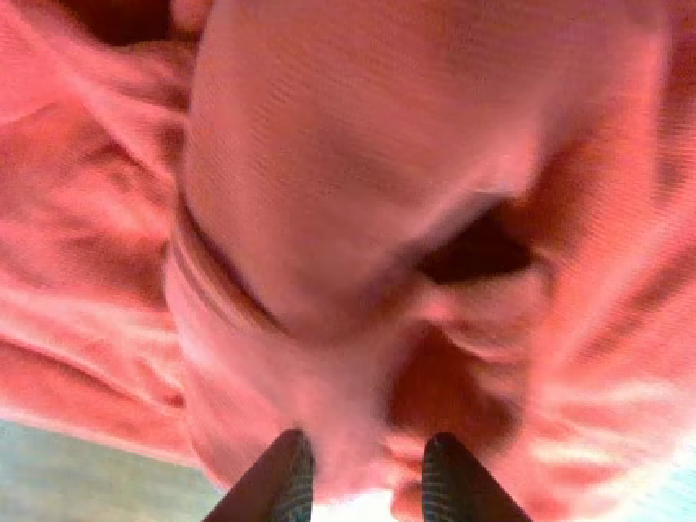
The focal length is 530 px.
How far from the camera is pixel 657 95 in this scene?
0.281 feet

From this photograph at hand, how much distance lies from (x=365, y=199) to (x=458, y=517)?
5.0 cm

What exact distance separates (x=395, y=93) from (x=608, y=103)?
0.035m

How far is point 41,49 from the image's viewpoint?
0.097 m

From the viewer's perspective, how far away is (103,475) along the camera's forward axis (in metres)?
0.210

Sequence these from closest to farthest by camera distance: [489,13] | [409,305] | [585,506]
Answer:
[489,13] → [409,305] → [585,506]

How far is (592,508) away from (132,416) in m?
0.137

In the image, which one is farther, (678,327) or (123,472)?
(123,472)

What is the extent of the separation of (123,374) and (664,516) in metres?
0.208

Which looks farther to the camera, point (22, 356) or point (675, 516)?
point (675, 516)

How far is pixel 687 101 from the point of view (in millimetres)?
86

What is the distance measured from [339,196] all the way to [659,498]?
0.190 meters

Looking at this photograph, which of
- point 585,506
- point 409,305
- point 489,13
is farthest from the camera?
point 585,506

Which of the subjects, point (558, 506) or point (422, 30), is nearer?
point (422, 30)

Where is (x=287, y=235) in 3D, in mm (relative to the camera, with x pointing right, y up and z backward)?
(-10, 4, -94)

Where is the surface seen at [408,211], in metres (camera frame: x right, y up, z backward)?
(0.010, 0.008, -0.090)

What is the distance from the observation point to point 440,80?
0.261ft

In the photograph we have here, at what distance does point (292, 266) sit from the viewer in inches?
3.77

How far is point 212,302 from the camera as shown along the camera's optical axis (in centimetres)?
10.3

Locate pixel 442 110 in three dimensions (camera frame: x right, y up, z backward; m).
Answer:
(0.015, 0.023, -0.082)

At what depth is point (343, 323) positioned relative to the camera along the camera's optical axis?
10.0cm

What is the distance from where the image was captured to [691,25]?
8.2 centimetres
